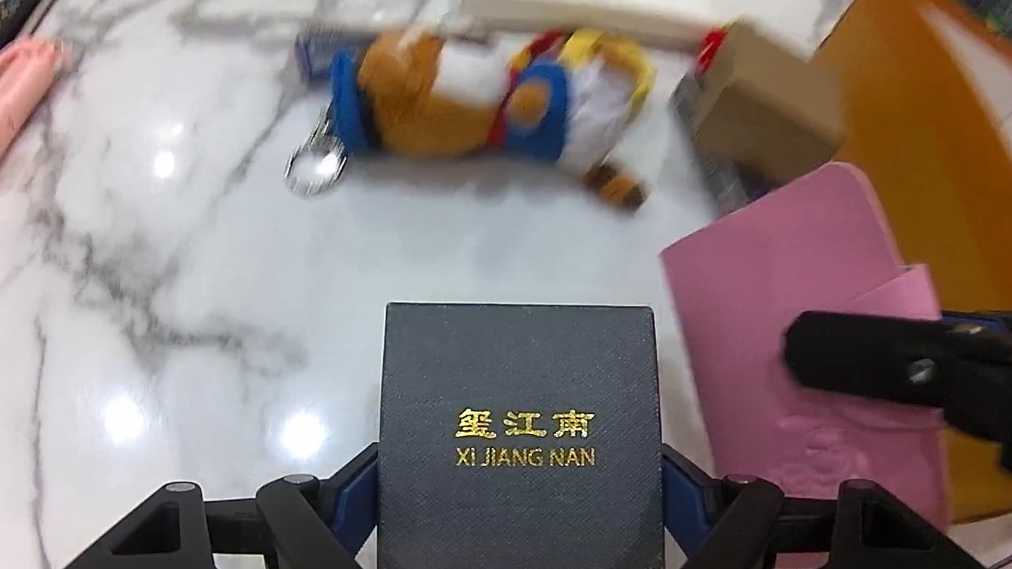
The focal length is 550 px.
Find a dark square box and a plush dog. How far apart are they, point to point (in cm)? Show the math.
Dark square box: at (519, 420), depth ≈ 13.6 cm
Plush dog: at (418, 93), depth ≈ 19.1 cm
Difference in the image plane ≈ 11.8 cm
Depth difference = 19.1 − 13.6 = 5.5 cm
Straight-line distance = √(difference in the image plane² + depth difference²) = √(11.8² + 5.5²) = 13.0 cm
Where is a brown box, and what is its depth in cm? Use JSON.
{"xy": [767, 109], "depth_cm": 20.3}
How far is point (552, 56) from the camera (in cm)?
21.9
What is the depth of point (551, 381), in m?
0.14
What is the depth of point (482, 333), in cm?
14.4
